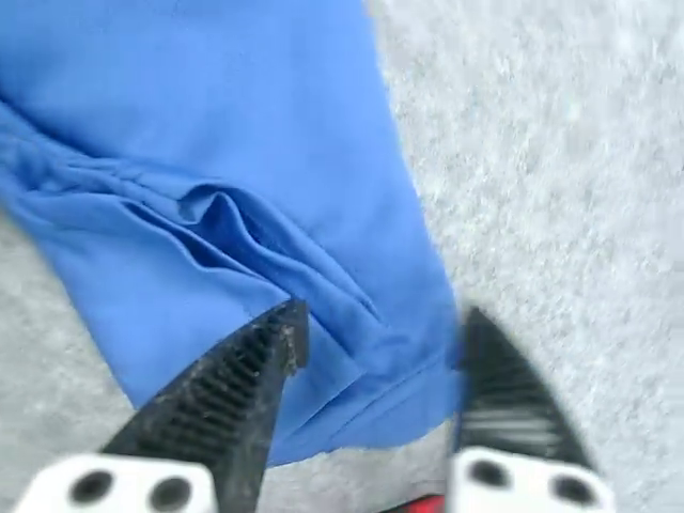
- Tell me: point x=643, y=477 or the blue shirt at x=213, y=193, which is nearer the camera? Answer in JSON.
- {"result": "blue shirt at x=213, y=193"}
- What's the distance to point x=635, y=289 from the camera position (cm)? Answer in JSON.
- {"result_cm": 24.1}
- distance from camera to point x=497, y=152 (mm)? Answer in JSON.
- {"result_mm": 198}
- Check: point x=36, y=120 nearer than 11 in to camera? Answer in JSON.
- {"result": true}
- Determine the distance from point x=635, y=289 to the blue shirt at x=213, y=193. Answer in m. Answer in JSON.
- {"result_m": 0.208}
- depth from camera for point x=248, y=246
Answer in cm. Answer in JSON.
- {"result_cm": 16.8}
